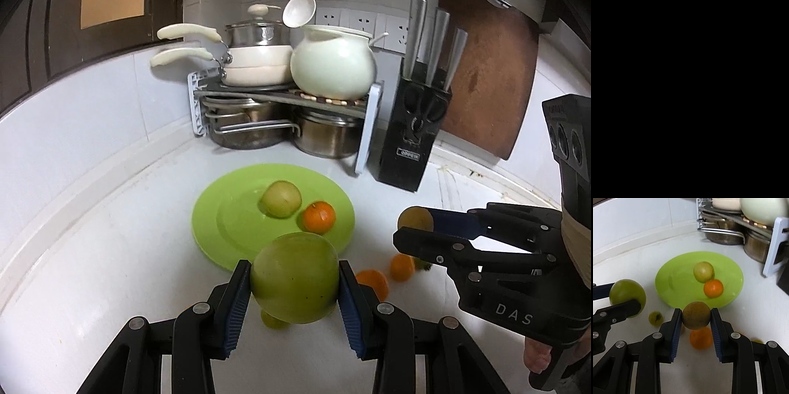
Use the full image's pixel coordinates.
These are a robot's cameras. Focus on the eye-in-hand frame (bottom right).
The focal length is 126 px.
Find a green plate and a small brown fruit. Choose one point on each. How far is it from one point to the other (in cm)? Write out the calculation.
Green plate: at (673, 278), depth: about 32.9 cm
Small brown fruit: at (696, 315), depth: about 10.5 cm
Gap in the image plane: about 6.6 cm
Depth gap = 32.9 - 10.5 = 22.4 cm
Total distance = sqrt(gap in the image plane^2 + depth gap^2) = sqrt(6.6^2 + 22.4^2) = 23.4 cm
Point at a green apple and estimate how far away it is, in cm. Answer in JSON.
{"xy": [626, 294], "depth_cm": 12.4}
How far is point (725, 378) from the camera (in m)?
0.147
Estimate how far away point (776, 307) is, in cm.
23.8
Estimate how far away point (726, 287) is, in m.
0.284
